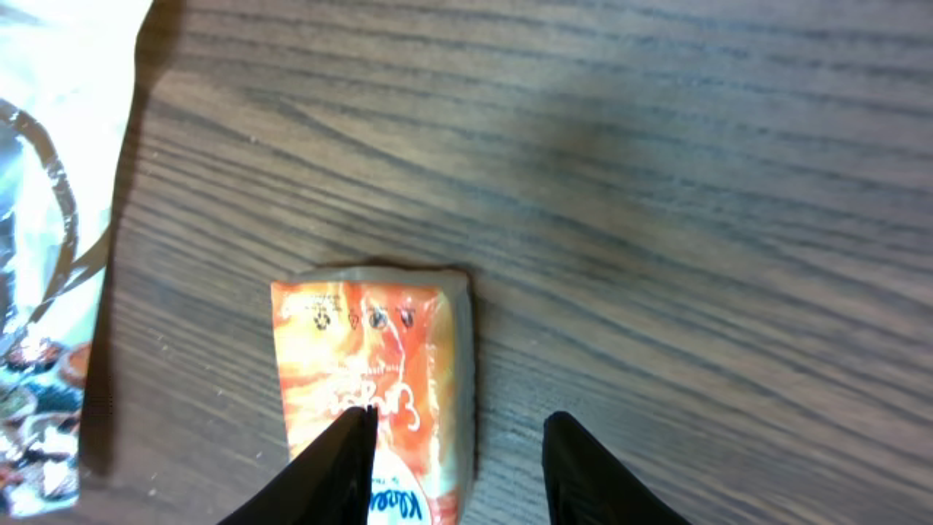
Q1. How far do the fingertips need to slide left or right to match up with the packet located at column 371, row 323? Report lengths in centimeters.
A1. The TCP must translate sideways to align with the packet located at column 371, row 323, by 2.4 cm left.

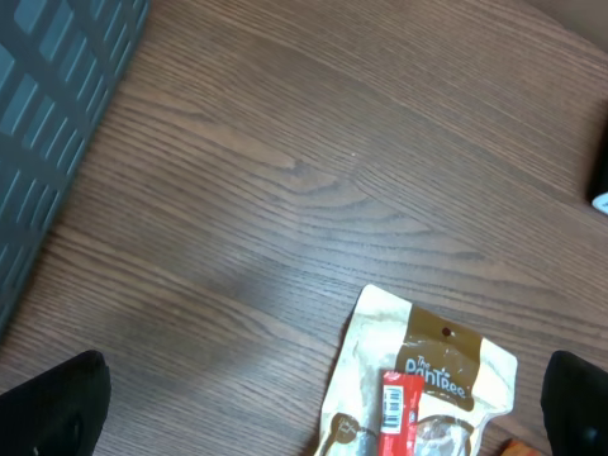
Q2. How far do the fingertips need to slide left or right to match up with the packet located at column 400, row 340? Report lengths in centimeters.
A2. The TCP must translate sideways to align with the packet located at column 400, row 340, by 6.4 cm right.

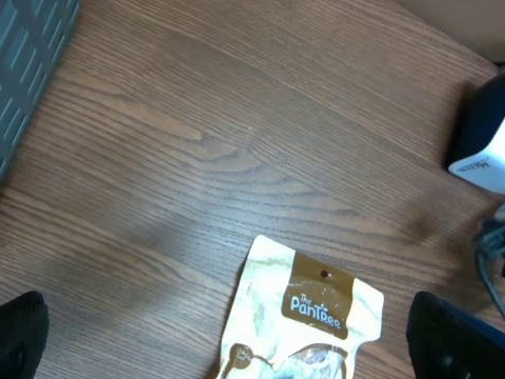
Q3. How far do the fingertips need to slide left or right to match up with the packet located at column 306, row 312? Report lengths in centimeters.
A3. The TCP must translate sideways to align with the packet located at column 306, row 312, by 8.2 cm right.

